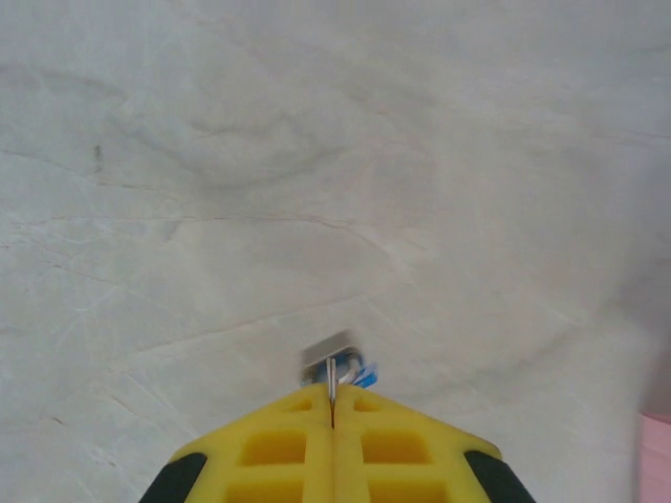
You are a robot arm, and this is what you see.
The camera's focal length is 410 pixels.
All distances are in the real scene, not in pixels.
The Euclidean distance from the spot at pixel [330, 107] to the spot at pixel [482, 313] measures 125mm.
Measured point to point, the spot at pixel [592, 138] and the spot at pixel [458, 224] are 95mm apart.
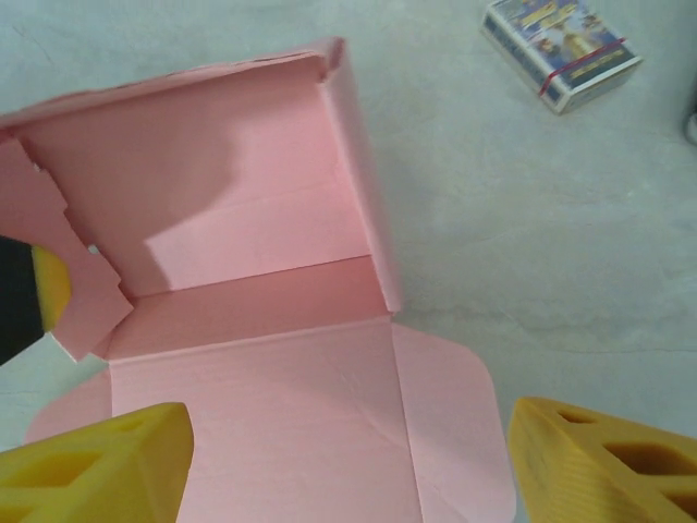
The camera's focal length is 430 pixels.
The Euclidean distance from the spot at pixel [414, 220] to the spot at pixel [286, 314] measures 97mm.
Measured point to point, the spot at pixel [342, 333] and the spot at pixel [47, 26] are 315mm apart.
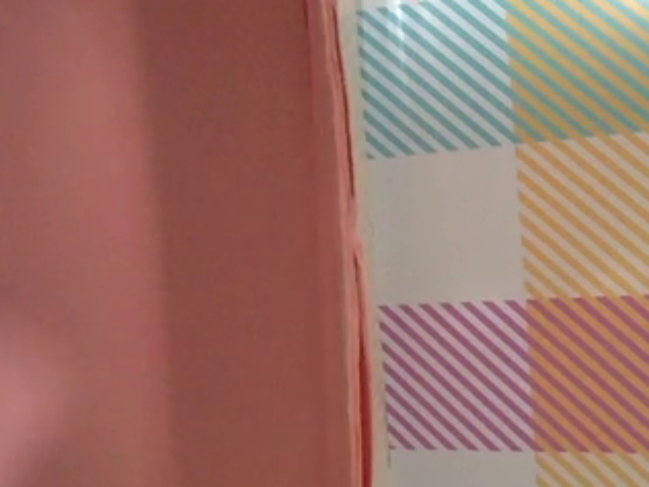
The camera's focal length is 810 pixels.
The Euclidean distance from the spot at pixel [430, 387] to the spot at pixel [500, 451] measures 54mm.
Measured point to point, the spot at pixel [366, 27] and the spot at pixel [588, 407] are 251mm apart.
